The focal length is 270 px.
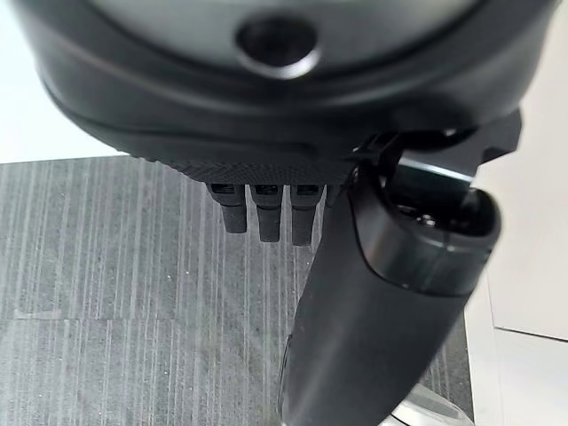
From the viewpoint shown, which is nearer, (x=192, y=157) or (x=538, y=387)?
(x=192, y=157)

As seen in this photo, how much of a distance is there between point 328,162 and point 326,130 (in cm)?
1.6

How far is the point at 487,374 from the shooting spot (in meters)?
0.47

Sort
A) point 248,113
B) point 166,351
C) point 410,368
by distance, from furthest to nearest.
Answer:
1. point 166,351
2. point 410,368
3. point 248,113

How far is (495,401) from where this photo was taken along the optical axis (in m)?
0.44

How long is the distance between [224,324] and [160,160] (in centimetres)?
57.6

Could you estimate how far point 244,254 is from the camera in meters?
0.59

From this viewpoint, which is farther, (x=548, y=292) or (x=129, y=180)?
(x=129, y=180)

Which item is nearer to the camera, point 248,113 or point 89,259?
point 248,113

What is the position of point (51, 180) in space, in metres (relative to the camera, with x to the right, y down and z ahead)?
(-0.583, -0.105, 0.631)

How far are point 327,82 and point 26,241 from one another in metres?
0.86

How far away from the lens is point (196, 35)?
0.04 m

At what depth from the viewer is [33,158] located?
635 mm

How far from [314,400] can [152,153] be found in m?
0.08

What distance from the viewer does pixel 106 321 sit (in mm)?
594

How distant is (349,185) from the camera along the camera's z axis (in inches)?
2.60

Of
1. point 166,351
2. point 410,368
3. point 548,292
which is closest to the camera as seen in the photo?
point 410,368

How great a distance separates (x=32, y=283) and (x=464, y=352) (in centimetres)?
95.8

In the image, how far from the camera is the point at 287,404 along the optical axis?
0.312 ft

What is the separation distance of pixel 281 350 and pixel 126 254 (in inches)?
16.04

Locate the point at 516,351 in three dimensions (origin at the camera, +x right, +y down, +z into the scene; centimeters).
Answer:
(32.8, 18.9, 39.6)

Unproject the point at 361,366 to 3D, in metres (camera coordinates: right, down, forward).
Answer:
(0.018, 0.039, 0.073)

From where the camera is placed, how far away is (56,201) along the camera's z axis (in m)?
0.63
